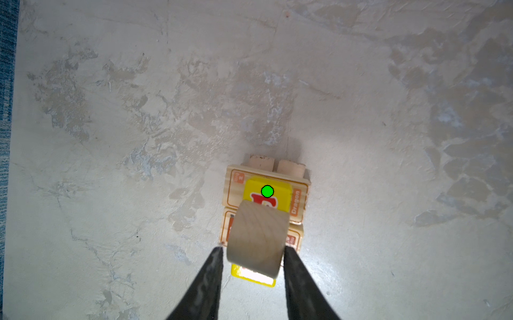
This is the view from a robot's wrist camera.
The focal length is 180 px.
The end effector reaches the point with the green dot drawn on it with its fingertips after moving 1 cm right, 2 cm up and 3 cm forward.
